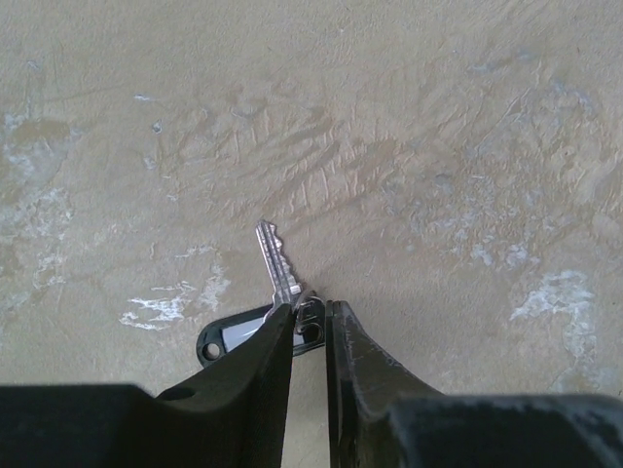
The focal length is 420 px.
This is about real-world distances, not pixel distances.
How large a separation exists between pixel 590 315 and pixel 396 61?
0.413ft

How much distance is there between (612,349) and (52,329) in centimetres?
22.4

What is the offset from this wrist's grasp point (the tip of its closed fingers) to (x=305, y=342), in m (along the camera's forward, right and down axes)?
(0.015, -0.004, 0.017)

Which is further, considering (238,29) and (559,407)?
(238,29)

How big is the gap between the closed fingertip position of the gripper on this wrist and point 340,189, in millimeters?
46

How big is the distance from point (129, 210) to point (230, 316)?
57 millimetres

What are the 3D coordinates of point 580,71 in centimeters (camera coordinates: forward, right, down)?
(15.7, 10.6, -6.4)

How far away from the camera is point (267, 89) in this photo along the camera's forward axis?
0.540 feet

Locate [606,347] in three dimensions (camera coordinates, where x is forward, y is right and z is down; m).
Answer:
(0.158, 0.118, 0.045)

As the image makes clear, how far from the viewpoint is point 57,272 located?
6.72 inches

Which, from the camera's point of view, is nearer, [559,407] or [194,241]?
[559,407]

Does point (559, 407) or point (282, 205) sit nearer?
point (559, 407)

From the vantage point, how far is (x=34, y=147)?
0.171 metres

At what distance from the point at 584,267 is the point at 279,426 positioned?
0.440 feet

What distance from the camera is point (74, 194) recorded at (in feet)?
0.557

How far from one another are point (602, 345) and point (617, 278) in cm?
2.7

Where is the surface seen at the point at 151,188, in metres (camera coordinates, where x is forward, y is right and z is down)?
(0.168, -0.063, -0.018)

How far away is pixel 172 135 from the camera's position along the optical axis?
0.548 feet

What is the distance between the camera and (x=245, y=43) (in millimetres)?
165

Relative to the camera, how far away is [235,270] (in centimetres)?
16.6

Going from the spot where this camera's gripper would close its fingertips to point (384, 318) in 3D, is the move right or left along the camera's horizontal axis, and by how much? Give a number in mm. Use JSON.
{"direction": "right", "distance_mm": 28}

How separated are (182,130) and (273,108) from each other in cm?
3.6

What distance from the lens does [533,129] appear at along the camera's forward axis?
0.158 meters

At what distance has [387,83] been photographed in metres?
0.162

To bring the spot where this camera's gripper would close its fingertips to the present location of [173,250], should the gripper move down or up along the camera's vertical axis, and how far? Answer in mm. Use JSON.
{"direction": "up", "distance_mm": 19}
